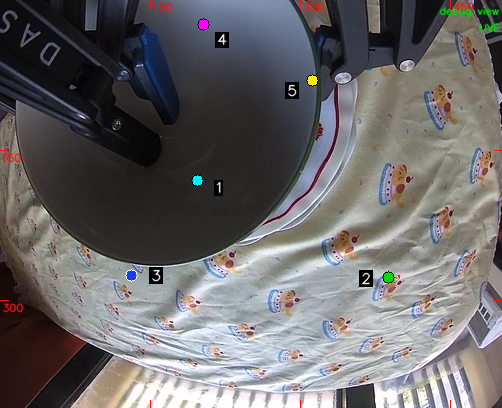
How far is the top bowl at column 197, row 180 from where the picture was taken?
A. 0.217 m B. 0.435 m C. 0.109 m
C
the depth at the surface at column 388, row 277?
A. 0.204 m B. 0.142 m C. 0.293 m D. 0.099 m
A
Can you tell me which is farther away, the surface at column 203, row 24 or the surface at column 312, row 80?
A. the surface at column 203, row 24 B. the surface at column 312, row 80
A
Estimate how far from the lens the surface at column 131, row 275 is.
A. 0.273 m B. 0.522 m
A
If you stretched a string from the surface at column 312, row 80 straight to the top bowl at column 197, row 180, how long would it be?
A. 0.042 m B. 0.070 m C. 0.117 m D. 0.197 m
B
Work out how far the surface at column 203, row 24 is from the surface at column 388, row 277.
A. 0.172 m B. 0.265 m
B
